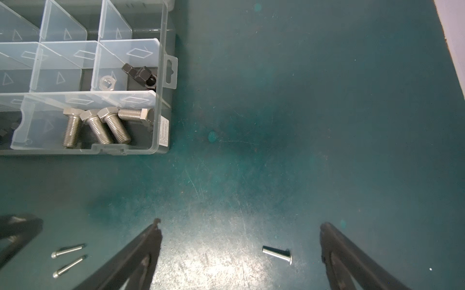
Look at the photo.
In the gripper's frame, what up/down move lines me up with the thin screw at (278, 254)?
down 13.5 cm

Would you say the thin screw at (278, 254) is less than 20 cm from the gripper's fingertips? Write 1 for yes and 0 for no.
1

